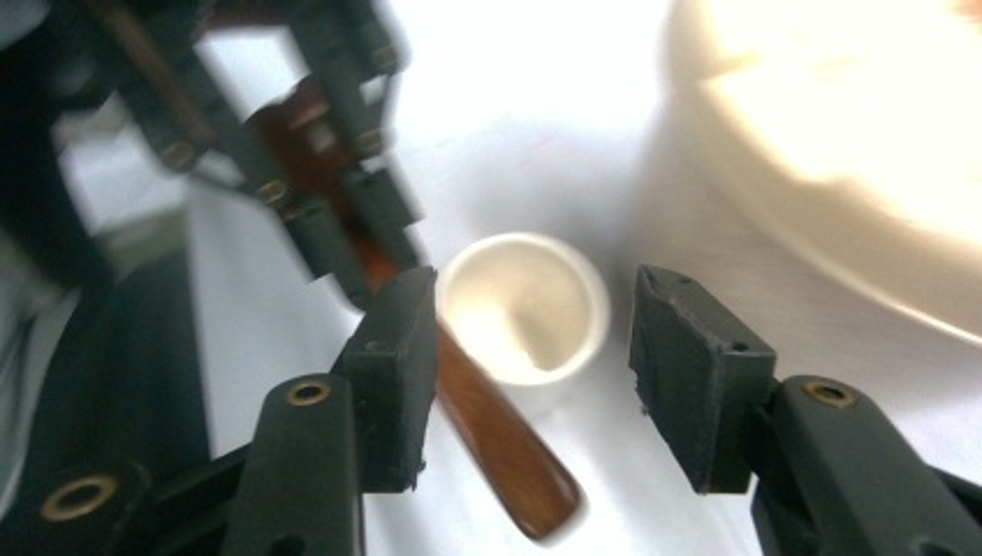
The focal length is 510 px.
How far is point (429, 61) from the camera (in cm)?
35.1
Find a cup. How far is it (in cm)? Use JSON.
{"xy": [522, 300], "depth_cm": 23.9}
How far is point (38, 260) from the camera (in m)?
0.394
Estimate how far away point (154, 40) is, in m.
0.111
